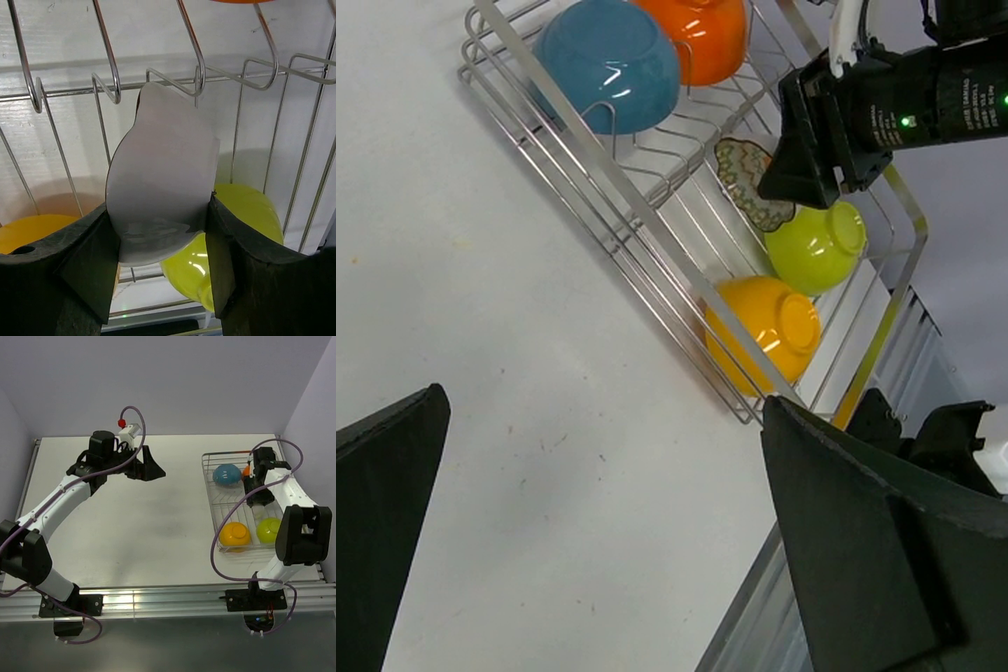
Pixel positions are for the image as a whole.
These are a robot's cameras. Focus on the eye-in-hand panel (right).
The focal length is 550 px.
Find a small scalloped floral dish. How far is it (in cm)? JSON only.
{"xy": [742, 171], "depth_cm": 49.4}
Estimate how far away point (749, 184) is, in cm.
49.3
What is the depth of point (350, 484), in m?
0.098
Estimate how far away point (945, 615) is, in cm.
6.3
